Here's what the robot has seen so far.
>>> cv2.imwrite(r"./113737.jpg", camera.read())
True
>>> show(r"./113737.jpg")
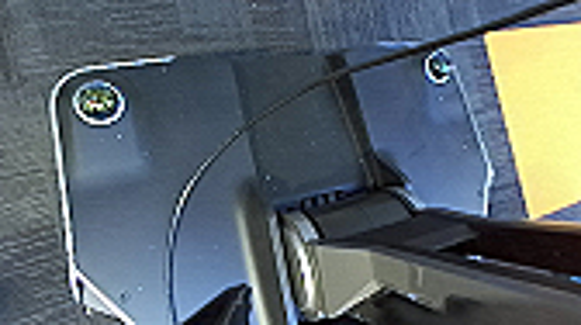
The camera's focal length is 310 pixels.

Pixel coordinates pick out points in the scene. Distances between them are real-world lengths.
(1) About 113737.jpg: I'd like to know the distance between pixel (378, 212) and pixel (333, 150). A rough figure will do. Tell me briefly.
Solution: The Euclidean distance from pixel (378, 212) to pixel (333, 150) measures 6 inches.
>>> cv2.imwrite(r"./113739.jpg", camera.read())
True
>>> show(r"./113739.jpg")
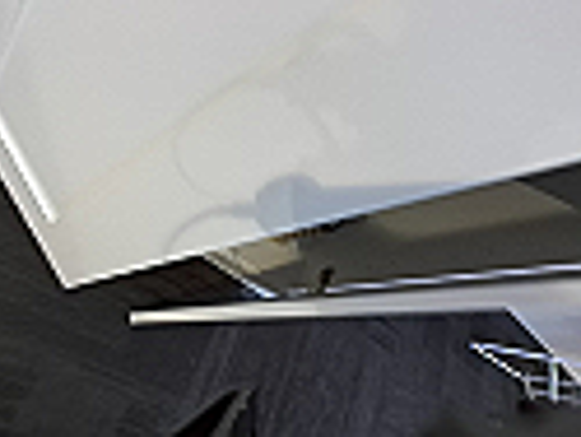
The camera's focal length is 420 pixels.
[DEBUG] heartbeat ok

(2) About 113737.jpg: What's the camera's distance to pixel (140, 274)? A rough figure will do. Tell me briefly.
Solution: In camera coordinates, pixel (140, 274) has a depth of 14 inches.
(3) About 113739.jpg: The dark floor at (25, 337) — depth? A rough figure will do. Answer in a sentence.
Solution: Along the camera's viewing axis, the dark floor at (25, 337) is 28 inches out.
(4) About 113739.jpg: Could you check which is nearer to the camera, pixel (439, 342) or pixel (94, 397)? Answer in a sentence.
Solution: Of pixel (439, 342) and pixel (94, 397), the one in front from the camera's view is pixel (94, 397).
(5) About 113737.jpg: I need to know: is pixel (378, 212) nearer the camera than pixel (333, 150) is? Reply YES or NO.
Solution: YES
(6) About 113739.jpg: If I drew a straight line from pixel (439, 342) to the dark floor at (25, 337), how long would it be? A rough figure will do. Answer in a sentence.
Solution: The straight-line distance between pixel (439, 342) and the dark floor at (25, 337) is 54 inches.
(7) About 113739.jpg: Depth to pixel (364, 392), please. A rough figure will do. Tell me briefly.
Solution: The camera's distance to pixel (364, 392) comes out to 49 inches.
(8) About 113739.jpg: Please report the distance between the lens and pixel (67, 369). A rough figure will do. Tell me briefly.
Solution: The distance between the lens and pixel (67, 369) is 29 inches.
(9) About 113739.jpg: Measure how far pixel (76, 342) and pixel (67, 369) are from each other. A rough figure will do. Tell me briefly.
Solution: The 3D distance between pixel (76, 342) and pixel (67, 369) comes to 2 inches.
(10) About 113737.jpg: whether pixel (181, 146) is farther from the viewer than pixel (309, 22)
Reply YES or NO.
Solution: NO
